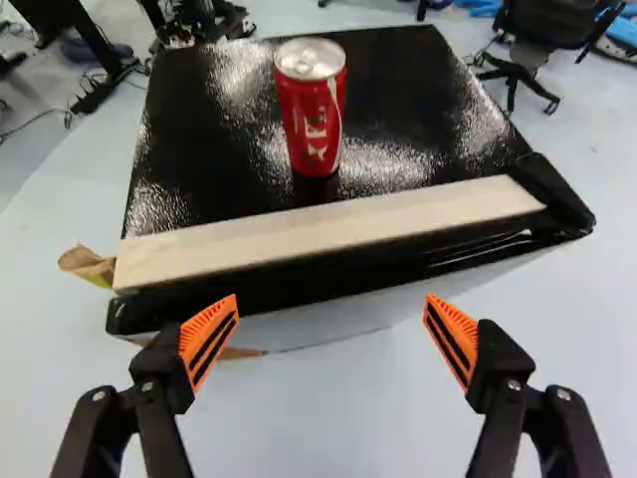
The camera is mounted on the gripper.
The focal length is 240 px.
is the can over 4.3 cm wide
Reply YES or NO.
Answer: YES.
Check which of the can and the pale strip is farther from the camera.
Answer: pale strip
